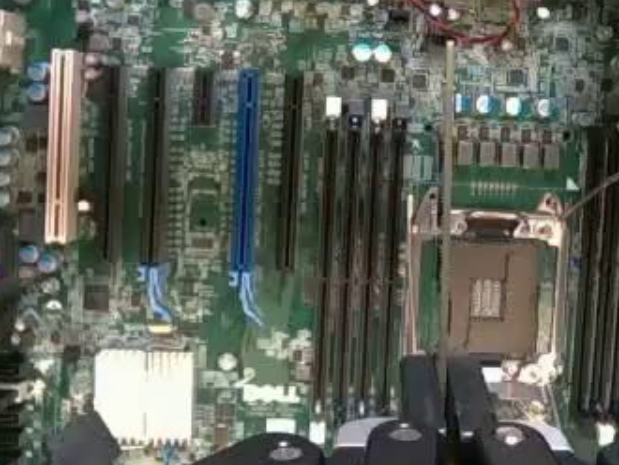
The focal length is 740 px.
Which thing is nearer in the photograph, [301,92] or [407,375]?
[407,375]

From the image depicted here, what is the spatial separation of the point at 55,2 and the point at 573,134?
24.7cm

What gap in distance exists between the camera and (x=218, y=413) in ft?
1.179

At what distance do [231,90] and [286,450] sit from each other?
255 mm

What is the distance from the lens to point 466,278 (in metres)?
0.349

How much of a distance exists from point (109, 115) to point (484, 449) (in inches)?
10.44

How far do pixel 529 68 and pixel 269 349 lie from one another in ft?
0.593

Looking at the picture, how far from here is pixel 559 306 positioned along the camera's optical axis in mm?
351

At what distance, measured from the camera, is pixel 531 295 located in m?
0.350

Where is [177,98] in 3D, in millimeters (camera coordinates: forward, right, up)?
(340, -60, 62)

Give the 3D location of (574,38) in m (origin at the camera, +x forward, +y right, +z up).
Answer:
(0.334, 0.126, 0.092)

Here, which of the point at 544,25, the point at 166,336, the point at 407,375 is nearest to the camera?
the point at 407,375

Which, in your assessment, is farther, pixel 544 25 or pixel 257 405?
pixel 257 405

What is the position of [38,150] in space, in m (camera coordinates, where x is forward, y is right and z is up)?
(0.343, -0.122, 0.037)

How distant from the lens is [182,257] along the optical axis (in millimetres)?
351

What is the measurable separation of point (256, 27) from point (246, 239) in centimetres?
9.7

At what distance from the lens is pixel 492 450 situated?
10.7 cm

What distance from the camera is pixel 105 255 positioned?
34.2 cm

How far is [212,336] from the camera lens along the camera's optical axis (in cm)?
35.5

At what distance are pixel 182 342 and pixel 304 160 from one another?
0.334 feet

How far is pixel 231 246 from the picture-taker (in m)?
0.345

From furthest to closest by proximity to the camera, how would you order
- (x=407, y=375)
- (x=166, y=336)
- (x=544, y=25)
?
(x=166, y=336), (x=544, y=25), (x=407, y=375)

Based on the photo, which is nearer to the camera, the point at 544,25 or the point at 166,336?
the point at 544,25
